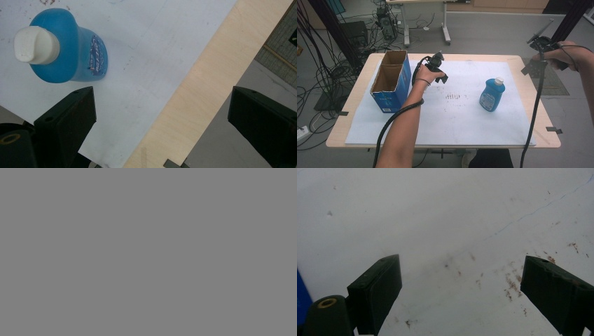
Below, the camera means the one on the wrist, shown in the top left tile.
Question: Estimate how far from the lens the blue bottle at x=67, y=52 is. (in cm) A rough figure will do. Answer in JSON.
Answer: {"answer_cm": 15}

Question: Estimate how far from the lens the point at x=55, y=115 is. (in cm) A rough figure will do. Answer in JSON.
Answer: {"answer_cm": 6}

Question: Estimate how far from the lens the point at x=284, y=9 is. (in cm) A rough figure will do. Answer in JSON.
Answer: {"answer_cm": 35}

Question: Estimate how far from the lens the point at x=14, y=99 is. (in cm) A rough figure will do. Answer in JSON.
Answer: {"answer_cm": 31}

